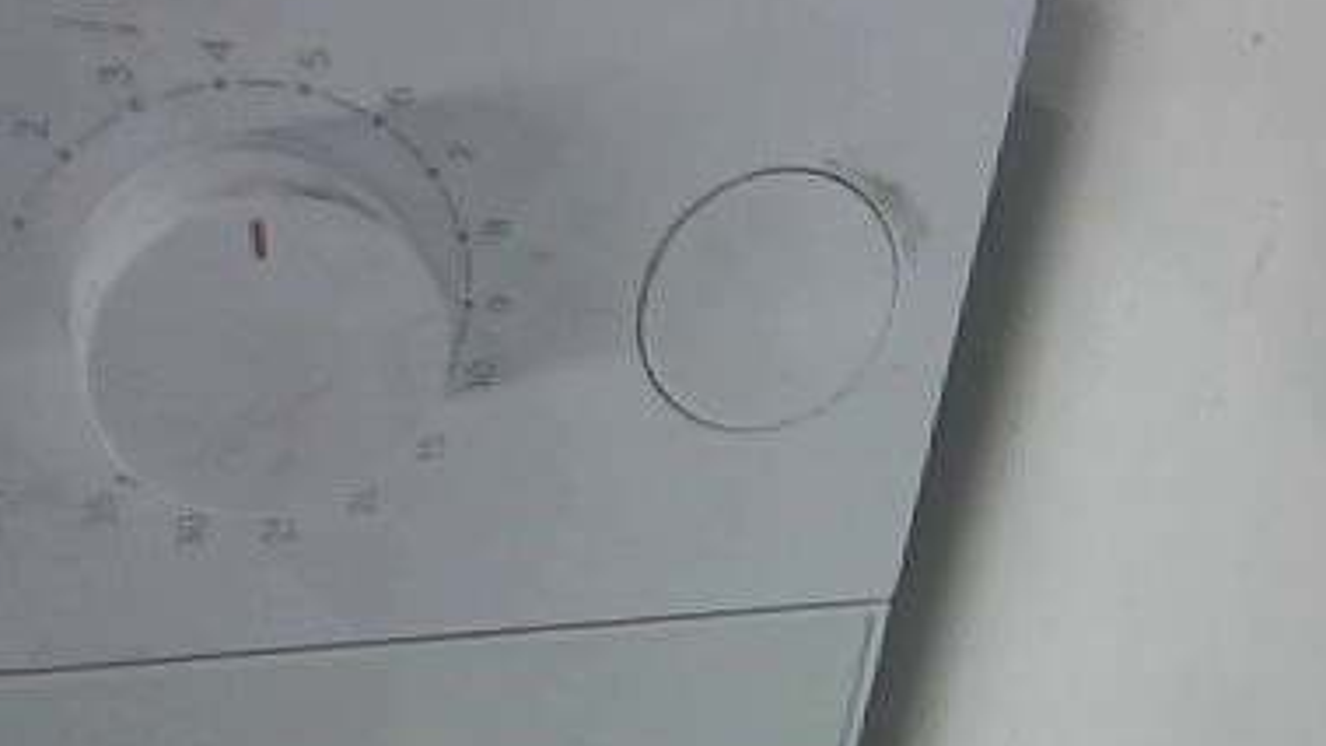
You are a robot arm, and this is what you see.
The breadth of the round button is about 1.4 inches.
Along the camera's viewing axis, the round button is 8.6 inches out.
